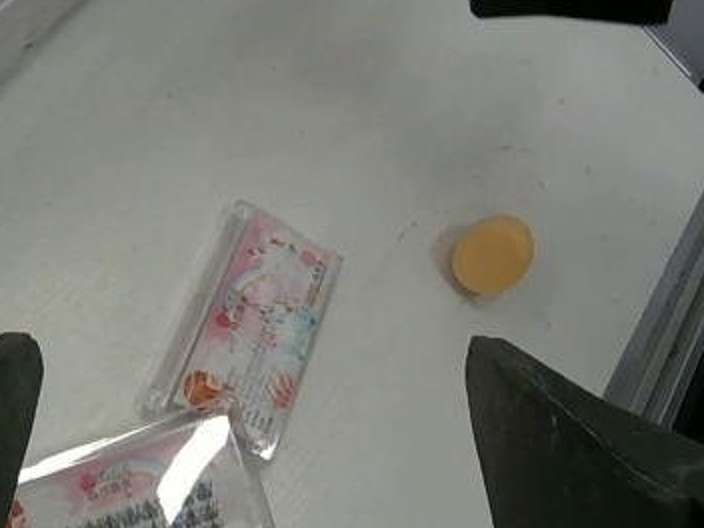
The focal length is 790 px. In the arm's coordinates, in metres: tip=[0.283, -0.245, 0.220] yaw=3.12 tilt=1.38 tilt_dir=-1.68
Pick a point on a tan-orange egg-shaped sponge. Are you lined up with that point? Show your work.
Tan-orange egg-shaped sponge: at (495, 253)
Going straight down, the gripper lands at: (52, 513)
Gap right in the picture ~ 0.214 m
Gap up in the picture ~ 0.151 m
Picture right, in the arm's axes = (cos(yaw), sin(yaw)) = (cos(3.12), sin(3.12)) = (-1.000, 0.022)
Picture up, in the arm's axes = (-sin(yaw), cos(yaw)) = (-0.022, -1.000)
Move = gap right * picture right + gap up * picture up = 0.214 * (-1.000, 0.022) + 0.151 * (-0.022, -1.000) = (-0.217, -0.146) m
Goal = tip + move = (0.283, -0.245) + (-0.217, -0.146) = (0.066, -0.391) m
Length of the move = sqrt((-0.217)**2 + (-0.146)**2) = 0.262 m
Lined up (within 0.02 m)? 0.262 >= 0.02, so no
